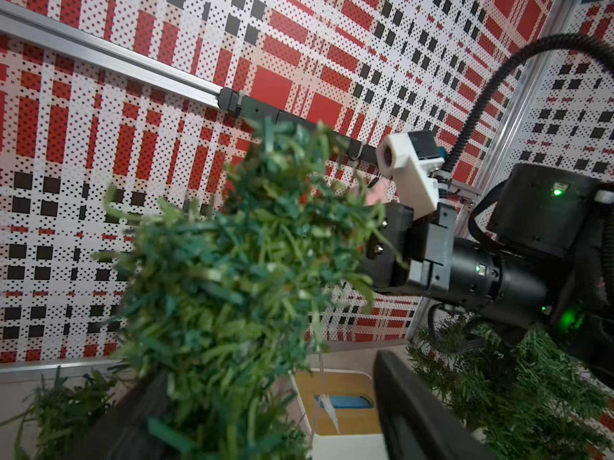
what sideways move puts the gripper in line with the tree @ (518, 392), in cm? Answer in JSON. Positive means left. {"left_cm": -31}
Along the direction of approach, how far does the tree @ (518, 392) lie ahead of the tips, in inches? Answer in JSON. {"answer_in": 6}
